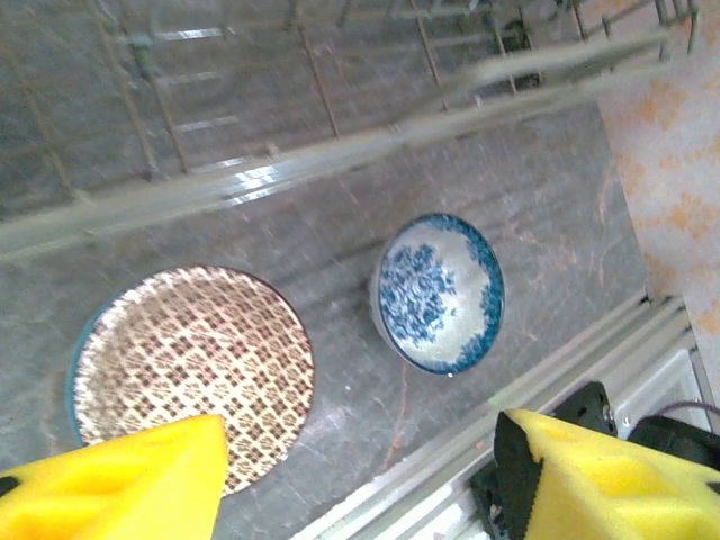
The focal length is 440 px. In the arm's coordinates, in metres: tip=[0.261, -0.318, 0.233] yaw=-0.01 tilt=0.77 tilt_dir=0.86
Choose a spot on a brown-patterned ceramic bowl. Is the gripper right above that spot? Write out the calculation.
Brown-patterned ceramic bowl: at (200, 340)
Spot straight below the gripper: (187, 363)
Offset right in the image ≈ 0.007 m
Offset up in the image ≈ 0.014 m
Image right, in the arm's axes = (cos(yaw), sin(yaw)) = (cos(-0.01), sin(-0.01)) = (1.000, -0.010)
Image up, in the arm's axes = (-sin(yaw), cos(yaw)) = (0.010, 1.000)
Move = offset right × image right + offset up × image up = 0.007 × (1.000, -0.010) + 0.014 × (0.010, 1.000) = (0.007, 0.014) m
Goal = tip + move = (0.261, -0.318) + (0.007, 0.014) = (0.268, -0.304) m
Distance to move = √(0.007² + 0.014²) = 0.016 m
Lined up (within 0.02 m)? 0.016 < 0.02, so yes
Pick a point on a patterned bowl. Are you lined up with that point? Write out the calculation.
Patterned bowl: at (435, 284)
Spot straight below the gripper: (187, 363)
Offset right in the image ≈ 0.195 m
Offset up in the image ≈ 0.054 m
Image right, in the arm's axes = (cos(yaw), sin(yaw)) = (cos(-0.01), sin(-0.01)) = (1.000, -0.010)
Image up, in the arm's axes = (-sin(yaw), cos(yaw)) = (0.010, 1.000)
Move = offset right × image right + offset up × image up = 0.195 × (1.000, -0.010) + 0.054 × (0.010, 1.000) = (0.196, 0.052) m
Goal = tip + move = (0.261, -0.318) + (0.196, 0.052) = (0.457, -0.266) m
Distance to move = √(0.196² + 0.052²) = 0.203 m
Lined up (within 0.02 m)? 0.203 ≥ 0.02, so no
